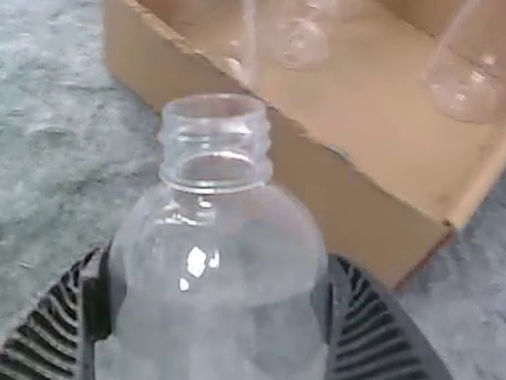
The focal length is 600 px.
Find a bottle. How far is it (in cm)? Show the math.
Pixel: (218, 259)
Opposite edges: (110, 277), (325, 280)
Size in pixels = sqrt((325 - 110)^2 + (280 - 277)^2) = 215 px
Physical size: about 4.2 cm
Distance = focal length * physical size / size in pixels = 600 * 4.2 / 215 = 11.7 cm
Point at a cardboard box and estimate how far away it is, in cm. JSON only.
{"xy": [375, 116], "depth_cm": 28.4}
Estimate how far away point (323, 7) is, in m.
0.301
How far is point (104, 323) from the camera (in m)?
0.118
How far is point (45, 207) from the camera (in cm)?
22.1
